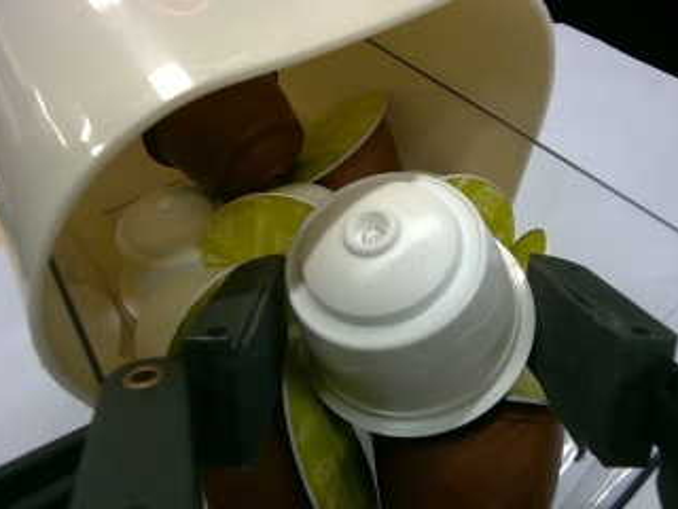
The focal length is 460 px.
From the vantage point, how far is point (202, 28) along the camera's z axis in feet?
0.238

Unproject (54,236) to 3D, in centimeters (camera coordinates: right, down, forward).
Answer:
(-4.0, -0.3, 6.8)

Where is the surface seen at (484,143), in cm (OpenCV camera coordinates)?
(4.6, -3.5, 14.4)

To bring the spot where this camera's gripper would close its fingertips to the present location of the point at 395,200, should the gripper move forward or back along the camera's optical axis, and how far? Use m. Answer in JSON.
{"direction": "back", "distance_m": 0.030}

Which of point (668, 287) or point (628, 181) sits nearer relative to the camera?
point (668, 287)

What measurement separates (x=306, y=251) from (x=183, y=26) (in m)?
0.041

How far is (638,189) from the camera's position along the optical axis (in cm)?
33.7

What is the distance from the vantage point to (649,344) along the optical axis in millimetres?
65

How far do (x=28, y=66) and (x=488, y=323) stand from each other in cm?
9.2

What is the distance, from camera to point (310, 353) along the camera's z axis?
0.291 ft

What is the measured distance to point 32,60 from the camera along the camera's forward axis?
0.084 meters

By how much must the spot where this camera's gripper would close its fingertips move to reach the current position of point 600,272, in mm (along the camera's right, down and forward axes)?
(156, 4, 180)

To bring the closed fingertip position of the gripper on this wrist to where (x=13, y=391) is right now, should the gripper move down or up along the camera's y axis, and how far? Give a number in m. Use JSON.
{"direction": "down", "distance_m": 0.069}

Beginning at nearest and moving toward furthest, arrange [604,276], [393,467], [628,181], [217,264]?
1. [393,467]
2. [217,264]
3. [604,276]
4. [628,181]

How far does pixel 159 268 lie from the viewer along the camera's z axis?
0.135 m

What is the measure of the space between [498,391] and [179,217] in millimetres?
103

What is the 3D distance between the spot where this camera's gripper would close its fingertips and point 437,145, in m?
0.067

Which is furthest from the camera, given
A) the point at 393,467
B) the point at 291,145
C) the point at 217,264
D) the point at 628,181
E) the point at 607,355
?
the point at 628,181

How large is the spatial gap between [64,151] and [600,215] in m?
0.344

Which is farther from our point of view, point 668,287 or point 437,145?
point 668,287

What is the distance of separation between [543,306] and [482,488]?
0.041 m

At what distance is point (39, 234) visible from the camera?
0.068m

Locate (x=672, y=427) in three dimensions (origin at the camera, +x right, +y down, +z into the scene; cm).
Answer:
(4.7, 2.5, 6.2)

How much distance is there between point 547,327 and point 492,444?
0.024 meters

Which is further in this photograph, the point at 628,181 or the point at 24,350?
the point at 628,181

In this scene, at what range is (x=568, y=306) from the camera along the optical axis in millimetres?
79

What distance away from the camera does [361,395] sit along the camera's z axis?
0.085m
